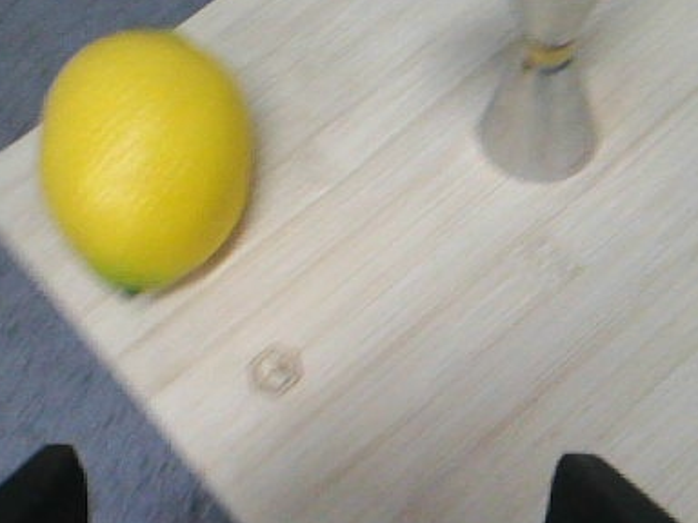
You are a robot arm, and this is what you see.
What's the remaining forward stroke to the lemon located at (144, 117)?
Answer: 0.159 m
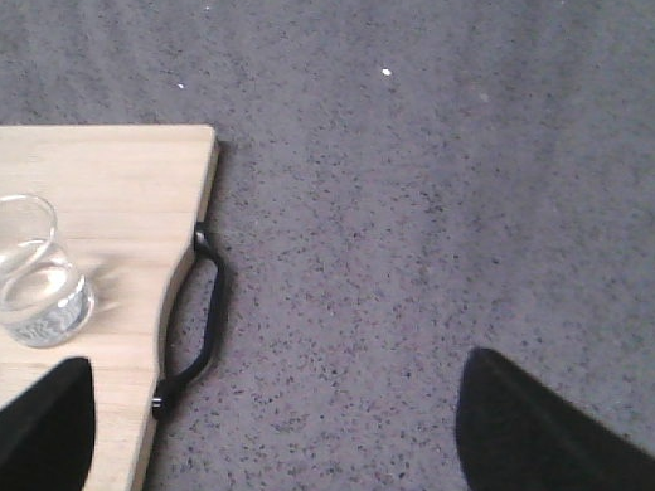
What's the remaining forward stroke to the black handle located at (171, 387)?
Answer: 0.144 m
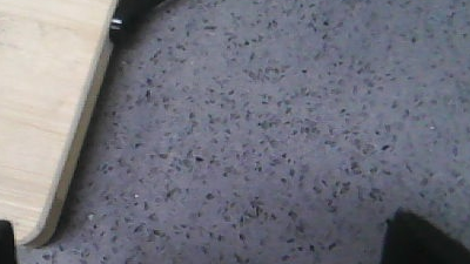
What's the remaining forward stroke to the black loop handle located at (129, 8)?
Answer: 0.120 m
